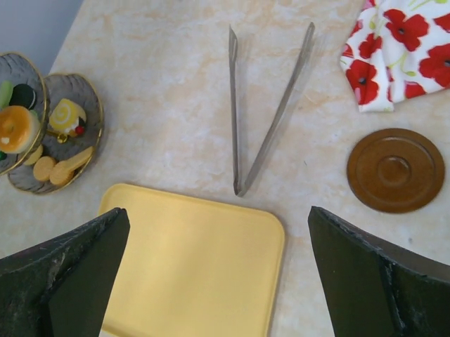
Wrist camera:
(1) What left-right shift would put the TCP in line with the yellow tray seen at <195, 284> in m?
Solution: 0.038 m left
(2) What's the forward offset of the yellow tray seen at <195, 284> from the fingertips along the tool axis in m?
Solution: 0.073 m
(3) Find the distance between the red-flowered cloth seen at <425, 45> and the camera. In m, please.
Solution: 0.394 m
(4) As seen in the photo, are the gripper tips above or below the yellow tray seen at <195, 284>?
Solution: above
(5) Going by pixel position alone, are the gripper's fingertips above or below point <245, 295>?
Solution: above
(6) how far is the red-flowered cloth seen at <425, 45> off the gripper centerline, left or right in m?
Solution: 0.267 m right
